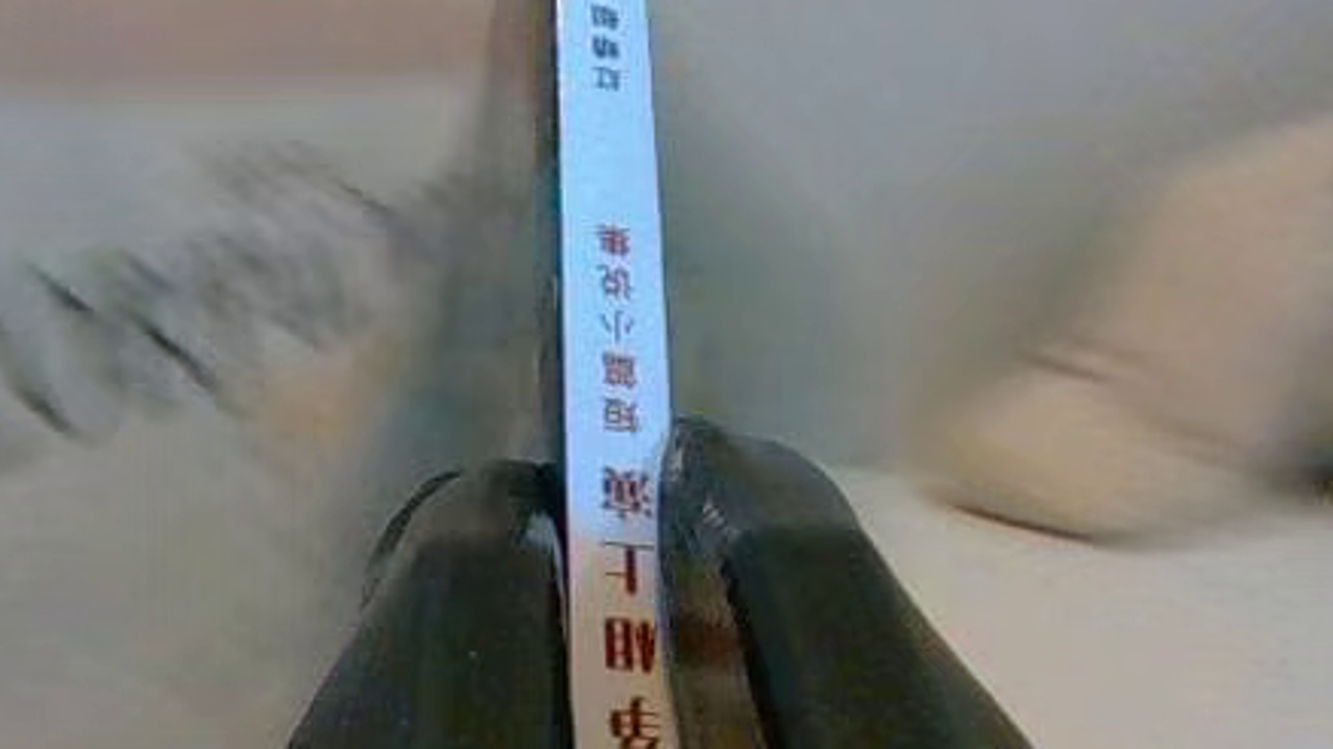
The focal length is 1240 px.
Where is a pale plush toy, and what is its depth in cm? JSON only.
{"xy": [1282, 321], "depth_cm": 85.8}
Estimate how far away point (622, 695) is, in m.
0.088
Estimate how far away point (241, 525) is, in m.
0.554
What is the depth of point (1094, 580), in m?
0.811
